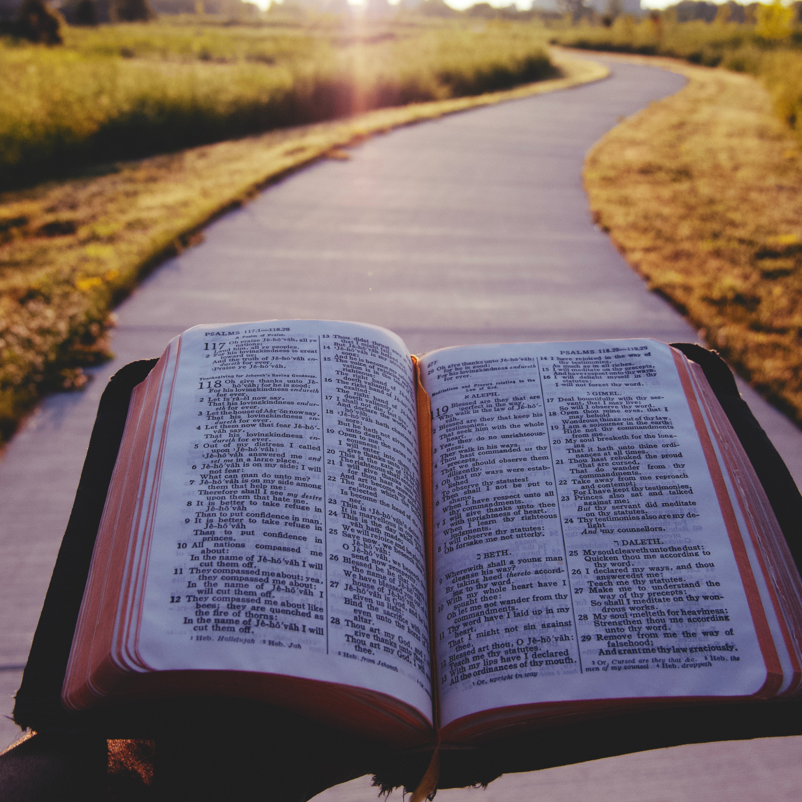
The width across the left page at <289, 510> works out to 12.0 centimetres.
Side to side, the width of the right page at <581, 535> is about 14.1 centimetres.
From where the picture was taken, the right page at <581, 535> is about 35.9 centimetres away.
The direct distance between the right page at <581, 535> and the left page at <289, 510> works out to 13.3 centimetres.
